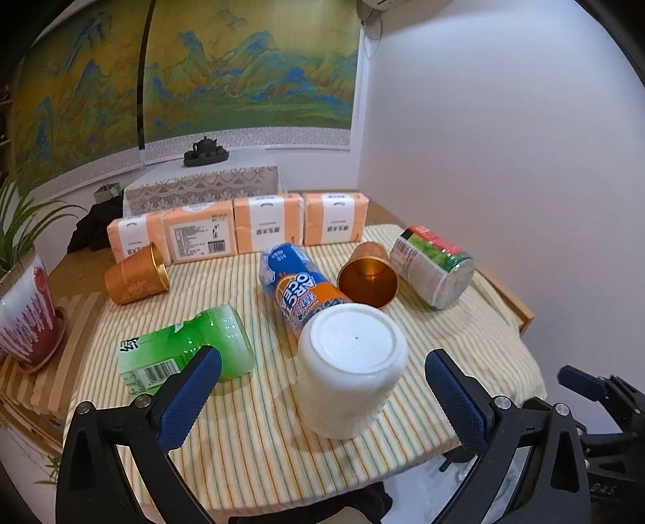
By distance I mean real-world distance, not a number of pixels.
Question: For the log: distance between pixel (x=240, y=464) and pixel (x=275, y=375)?
Answer: approximately 9.6 centimetres

Question: Is pixel (x=275, y=375) less than 13 centimetres away from where the picture was taken? Write 1 for yes and 0 for no.
Answer: 0

Question: what is distance between pixel (x=408, y=77) and pixel (x=277, y=465)
Answer: approximately 161.4 centimetres

Question: Can you see whether pixel (x=277, y=465) or pixel (x=248, y=177) is farther from the camera?
Answer: pixel (x=248, y=177)

Question: For this image, determine the depth of pixel (x=159, y=109).
Answer: approximately 107.3 centimetres

